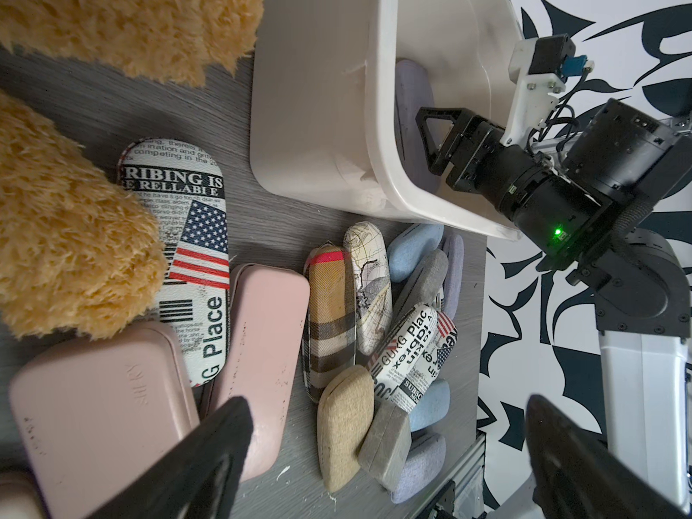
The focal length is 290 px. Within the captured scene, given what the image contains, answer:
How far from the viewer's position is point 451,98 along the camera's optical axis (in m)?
0.381

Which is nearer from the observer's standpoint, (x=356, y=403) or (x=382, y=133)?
(x=382, y=133)

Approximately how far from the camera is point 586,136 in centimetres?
20.0

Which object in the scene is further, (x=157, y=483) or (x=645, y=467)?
(x=645, y=467)

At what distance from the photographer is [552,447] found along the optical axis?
0.074 m

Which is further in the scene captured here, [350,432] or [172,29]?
[350,432]

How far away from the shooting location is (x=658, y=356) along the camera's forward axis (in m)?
0.208

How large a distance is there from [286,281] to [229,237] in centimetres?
6.0

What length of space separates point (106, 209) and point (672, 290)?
35.8 centimetres

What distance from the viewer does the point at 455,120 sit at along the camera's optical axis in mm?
276

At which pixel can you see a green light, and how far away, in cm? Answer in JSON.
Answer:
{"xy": [558, 232], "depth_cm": 22.6}

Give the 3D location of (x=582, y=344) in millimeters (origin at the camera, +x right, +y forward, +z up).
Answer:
(582, 652, -196)

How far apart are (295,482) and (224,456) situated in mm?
296

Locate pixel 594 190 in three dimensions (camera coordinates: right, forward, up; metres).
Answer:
(0.197, 0.206, 0.051)

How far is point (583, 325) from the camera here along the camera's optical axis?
0.653m

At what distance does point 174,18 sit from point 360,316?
0.286 metres

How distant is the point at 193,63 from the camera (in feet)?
0.437

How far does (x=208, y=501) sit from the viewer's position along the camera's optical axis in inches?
3.40
